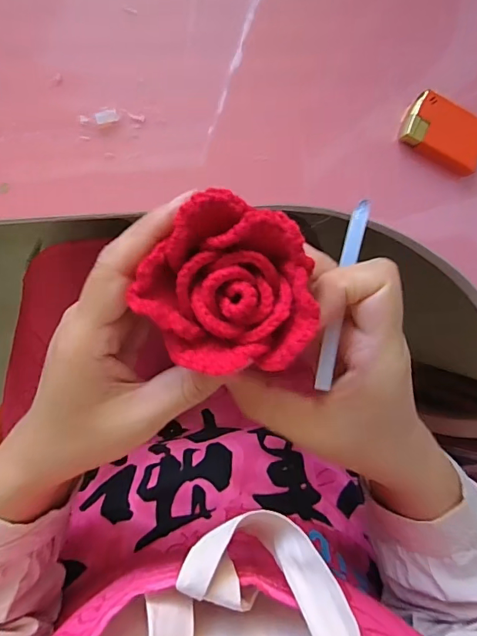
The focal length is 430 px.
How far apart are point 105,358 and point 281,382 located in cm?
8.3

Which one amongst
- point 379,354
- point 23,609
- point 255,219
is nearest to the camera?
point 255,219

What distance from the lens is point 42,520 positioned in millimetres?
254

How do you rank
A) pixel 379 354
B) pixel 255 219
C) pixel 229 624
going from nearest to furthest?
pixel 255 219 → pixel 379 354 → pixel 229 624

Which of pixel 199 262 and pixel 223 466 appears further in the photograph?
pixel 223 466

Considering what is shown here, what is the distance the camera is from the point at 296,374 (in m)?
0.211

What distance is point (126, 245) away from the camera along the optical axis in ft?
0.571

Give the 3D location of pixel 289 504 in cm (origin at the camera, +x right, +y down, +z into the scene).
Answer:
(4.4, 15.8, 39.1)

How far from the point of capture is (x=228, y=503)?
366mm

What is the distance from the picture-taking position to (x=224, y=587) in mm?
206

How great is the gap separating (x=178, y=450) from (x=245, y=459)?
60 mm

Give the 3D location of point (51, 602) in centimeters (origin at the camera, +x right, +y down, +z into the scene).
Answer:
(-12.6, 18.9, 30.5)

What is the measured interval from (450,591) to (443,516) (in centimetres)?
5.9

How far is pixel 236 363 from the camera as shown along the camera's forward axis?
174 millimetres

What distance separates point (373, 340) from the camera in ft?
0.633

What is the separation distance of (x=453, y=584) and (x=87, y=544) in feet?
0.875

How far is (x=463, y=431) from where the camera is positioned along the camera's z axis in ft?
2.809

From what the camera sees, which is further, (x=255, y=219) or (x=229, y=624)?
(x=229, y=624)

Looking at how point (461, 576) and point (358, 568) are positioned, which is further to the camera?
point (358, 568)

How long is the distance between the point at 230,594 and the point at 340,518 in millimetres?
240

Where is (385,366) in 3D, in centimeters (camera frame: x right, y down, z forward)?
(6.4, 2.0, 19.4)

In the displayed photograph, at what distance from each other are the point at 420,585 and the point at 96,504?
247mm

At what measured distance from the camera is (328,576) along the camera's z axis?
0.628 feet
